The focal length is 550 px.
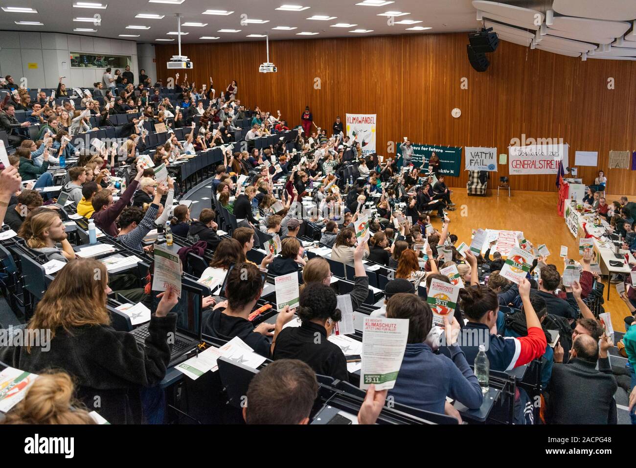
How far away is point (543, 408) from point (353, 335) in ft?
5.24

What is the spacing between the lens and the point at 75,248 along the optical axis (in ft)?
19.2

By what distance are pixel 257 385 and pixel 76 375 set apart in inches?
41.9

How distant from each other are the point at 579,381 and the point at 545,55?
61.5 ft

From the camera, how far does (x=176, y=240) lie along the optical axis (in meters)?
6.62

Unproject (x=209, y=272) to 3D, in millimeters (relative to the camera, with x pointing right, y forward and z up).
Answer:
(-1003, 5047, -354)

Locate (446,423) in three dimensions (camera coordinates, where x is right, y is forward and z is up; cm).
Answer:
(62, 262, -90)

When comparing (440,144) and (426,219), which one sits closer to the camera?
(426,219)

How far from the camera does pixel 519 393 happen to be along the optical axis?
12.4 ft

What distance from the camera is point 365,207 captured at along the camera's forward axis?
1309cm

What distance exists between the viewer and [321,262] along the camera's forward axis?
4383 mm

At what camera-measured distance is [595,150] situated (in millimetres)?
19969

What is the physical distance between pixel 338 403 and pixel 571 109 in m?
20.3

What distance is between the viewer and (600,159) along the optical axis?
20.0 m

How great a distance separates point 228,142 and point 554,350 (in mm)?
14159

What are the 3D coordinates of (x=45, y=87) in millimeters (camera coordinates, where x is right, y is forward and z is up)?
(-10672, 21422, 5714)

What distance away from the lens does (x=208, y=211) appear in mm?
7055

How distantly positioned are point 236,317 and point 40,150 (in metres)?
8.23

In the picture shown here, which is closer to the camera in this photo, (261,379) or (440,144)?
(261,379)

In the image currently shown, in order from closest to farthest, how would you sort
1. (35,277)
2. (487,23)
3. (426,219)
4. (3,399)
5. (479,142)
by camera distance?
(3,399) → (35,277) → (426,219) → (487,23) → (479,142)
